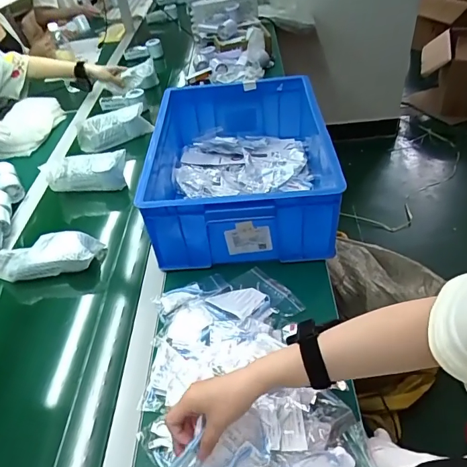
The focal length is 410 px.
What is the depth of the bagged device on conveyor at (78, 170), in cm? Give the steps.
Opposite edges: (40, 171), (125, 160)
True size ≈ 20.6 cm
Size in pixels = √((125 - 40)² + (171 - 160)²) = 86 px
Distance = focal length × true size / size in pixels = 410 × 20.6 / 86 = 98.2 cm
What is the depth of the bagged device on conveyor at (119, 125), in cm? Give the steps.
Opposite edges: (80, 148), (148, 121)
True size ≈ 20.8 cm
Size in pixels = √((148 - 80)² + (148 - 121)²) = 73 px
Distance = focal length × true size / size in pixels = 410 × 20.8 / 73 = 116.8 cm
